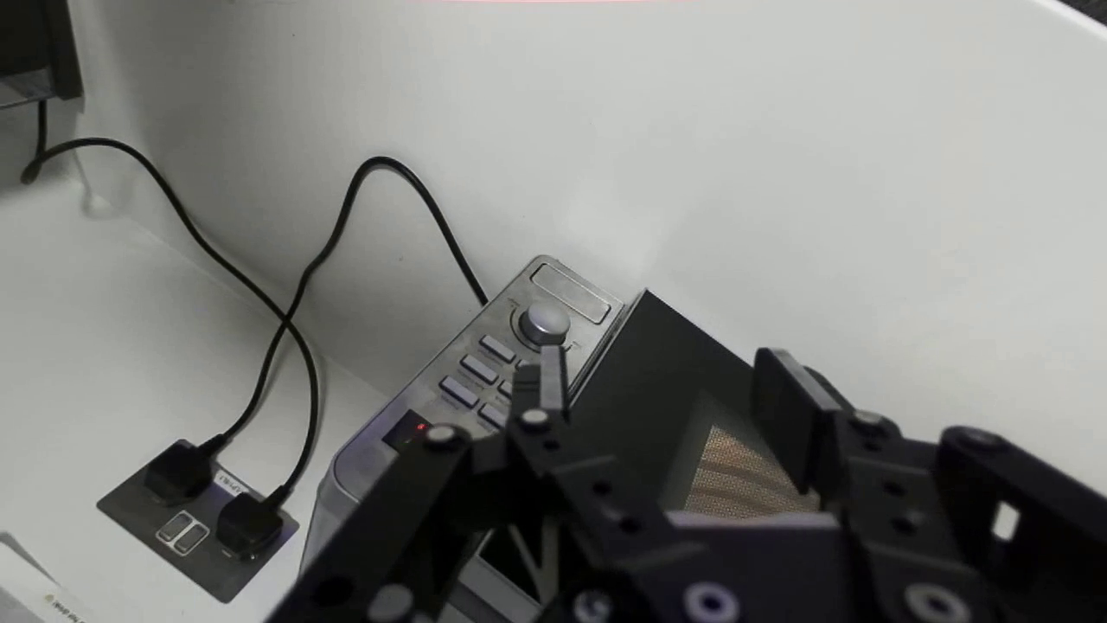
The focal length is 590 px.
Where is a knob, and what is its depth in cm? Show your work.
Position in the image: (546, 321)
Endpoints: (527, 307), (563, 343)
Span in the image = √((563 − 527)² + (343 − 307)²) = 51 px
Physical span ≈ 3.4 cm
Distance = focal length × physical span ÷ span in the image = 590 × 3.4 ÷ 51 = 39.3 cm
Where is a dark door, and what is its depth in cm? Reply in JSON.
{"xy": [683, 433], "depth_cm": 37.1}
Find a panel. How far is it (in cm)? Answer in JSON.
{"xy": [470, 371], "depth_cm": 34.8}
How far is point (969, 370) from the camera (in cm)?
37.5
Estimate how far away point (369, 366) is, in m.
0.664
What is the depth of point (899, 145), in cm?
32.8
